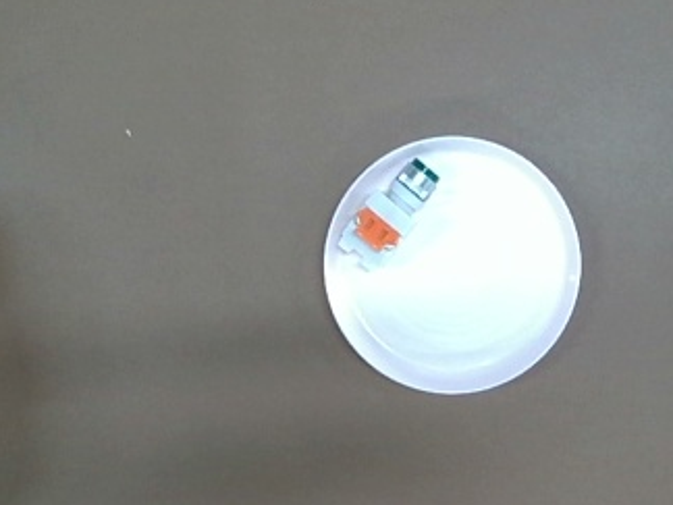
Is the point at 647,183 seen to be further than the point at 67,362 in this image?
No

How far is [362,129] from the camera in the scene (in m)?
0.598

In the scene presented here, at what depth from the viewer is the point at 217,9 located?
611 mm

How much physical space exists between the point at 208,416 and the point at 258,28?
29.0 centimetres

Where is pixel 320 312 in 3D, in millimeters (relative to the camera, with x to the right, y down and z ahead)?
(-11, 46, 607)

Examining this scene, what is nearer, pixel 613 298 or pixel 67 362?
pixel 613 298

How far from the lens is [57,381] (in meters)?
0.639

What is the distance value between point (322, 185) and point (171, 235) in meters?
0.120

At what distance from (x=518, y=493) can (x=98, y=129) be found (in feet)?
1.361

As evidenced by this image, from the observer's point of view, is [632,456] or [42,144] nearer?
[632,456]

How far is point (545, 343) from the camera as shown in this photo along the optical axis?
0.571 metres

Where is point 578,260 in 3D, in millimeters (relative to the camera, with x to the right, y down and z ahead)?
(174, 6, 568)

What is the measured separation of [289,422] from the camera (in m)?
0.613

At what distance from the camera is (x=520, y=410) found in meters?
0.587

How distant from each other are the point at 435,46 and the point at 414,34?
0.017 m

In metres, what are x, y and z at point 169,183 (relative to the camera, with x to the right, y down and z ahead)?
(-0.122, -0.049, 0.621)

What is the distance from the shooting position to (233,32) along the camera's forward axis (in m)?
0.610

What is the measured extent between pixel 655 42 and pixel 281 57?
0.267m

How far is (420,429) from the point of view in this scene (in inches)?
23.57

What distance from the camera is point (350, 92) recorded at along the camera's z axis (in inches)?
23.58

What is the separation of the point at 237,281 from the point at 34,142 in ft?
0.596
